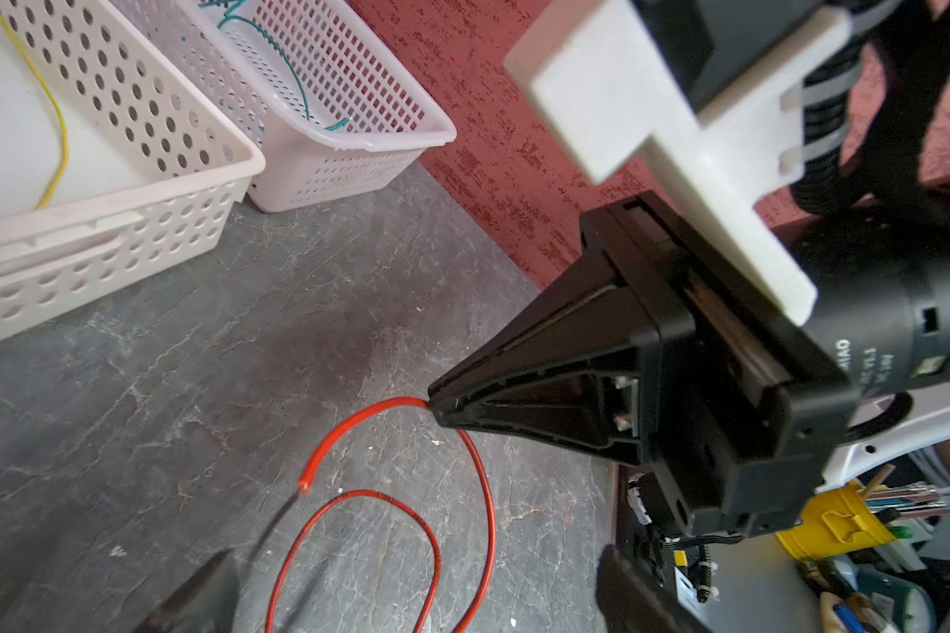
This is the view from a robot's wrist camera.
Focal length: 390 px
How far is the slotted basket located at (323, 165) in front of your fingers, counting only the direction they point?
~27.5 cm
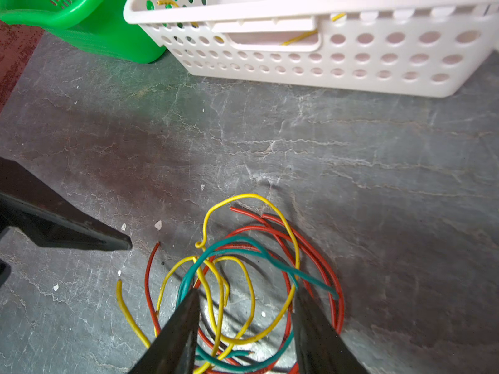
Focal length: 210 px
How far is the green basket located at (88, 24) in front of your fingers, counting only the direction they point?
~17.8 cm
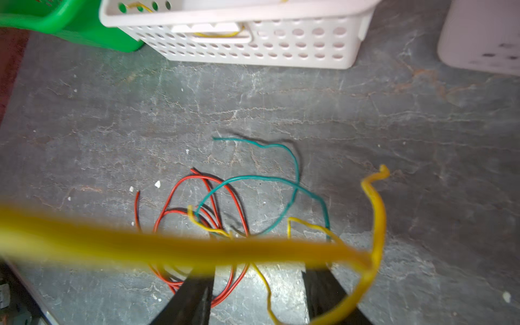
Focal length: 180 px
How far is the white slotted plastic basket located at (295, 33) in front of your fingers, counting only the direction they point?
~10.5 cm
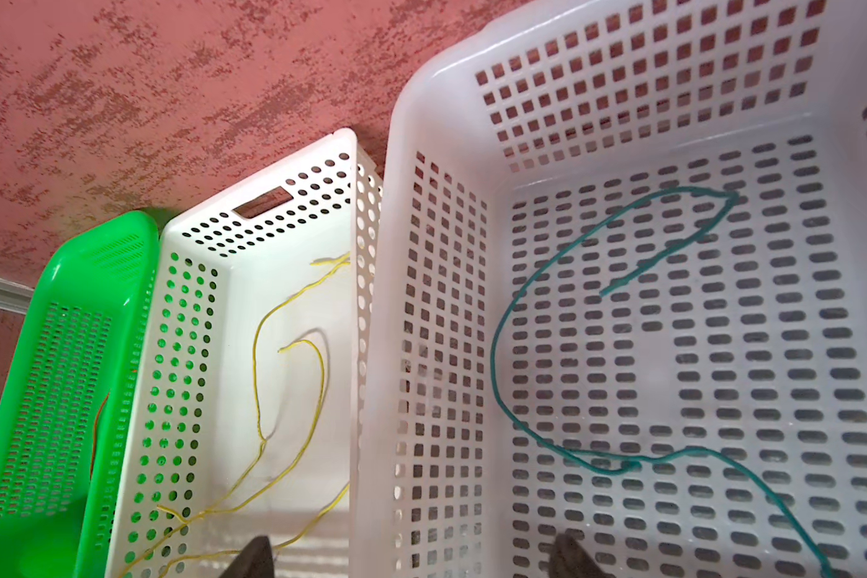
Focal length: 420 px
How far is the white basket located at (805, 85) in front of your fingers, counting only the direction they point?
~19.2 cm
